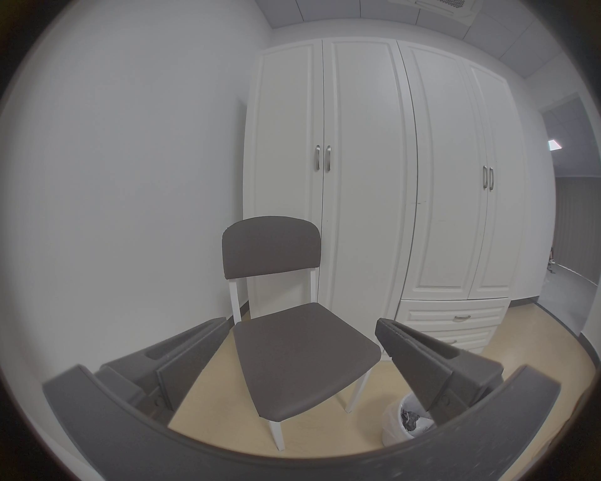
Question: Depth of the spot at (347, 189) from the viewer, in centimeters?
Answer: 64.2 centimeters

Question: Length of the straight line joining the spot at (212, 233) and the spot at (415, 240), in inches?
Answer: 40.7 inches

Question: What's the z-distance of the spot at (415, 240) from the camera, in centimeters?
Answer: 60.4 centimeters

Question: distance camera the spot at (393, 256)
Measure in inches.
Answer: 25.3 inches

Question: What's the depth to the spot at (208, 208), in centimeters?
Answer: 81.9 centimeters

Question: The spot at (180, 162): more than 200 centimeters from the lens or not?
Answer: no

